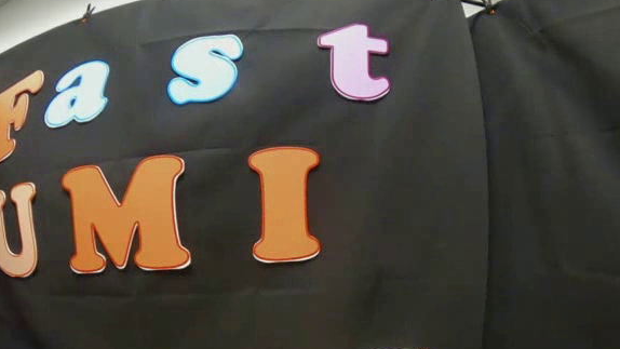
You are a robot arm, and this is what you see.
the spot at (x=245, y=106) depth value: 86 centimeters
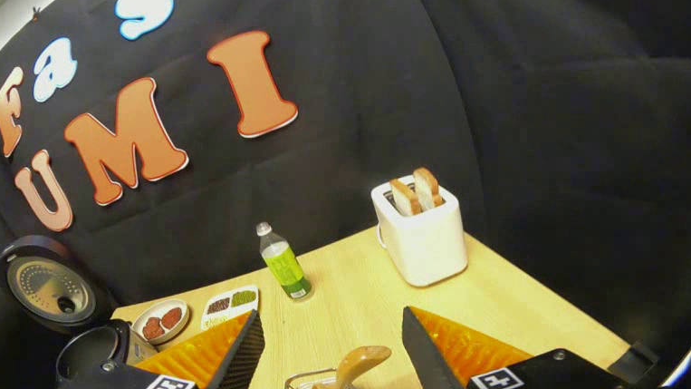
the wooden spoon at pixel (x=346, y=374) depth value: 20 centimeters
